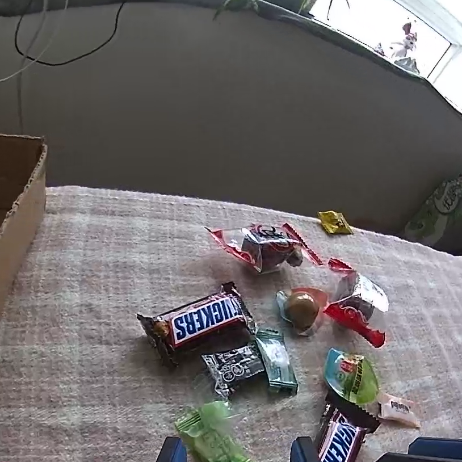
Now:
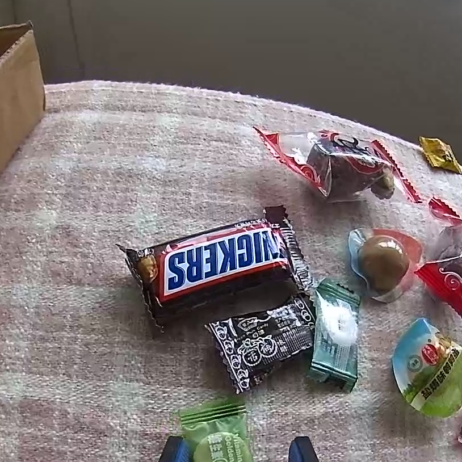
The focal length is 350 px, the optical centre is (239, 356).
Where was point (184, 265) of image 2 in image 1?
[184, 324]
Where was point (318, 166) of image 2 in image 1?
[251, 251]
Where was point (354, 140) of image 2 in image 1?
[272, 228]
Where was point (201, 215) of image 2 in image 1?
[179, 293]
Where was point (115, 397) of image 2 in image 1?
[148, 414]
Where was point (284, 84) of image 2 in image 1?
[199, 169]
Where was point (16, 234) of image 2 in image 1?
[49, 309]
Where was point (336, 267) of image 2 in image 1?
[271, 317]
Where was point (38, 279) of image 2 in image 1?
[76, 341]
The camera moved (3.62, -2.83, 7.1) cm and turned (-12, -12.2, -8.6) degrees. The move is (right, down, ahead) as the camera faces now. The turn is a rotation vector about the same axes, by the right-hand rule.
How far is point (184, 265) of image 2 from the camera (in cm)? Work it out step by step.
Match in image 1: (184, 324)
Lens distortion: small
Without the rotation = (184, 324) rotated by (12, 12.2, 8.6) degrees = (269, 246)
Disparity in x = 269 − 184 = 85 px
Pixels from centre = 269 − 239 = 30 px
Depth = (focal length × move right − pixels from centre × move ahead) / disparity = (350 × 3.62 − 30 × 7.1) / 85 = (1267 − 213) / 85 = 1054 / 85 = 12.4 cm
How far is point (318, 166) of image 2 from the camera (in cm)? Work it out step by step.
Match in image 1: (251, 251)
Lens distortion: too large to triangulate
Depth ≈ 14.6 cm
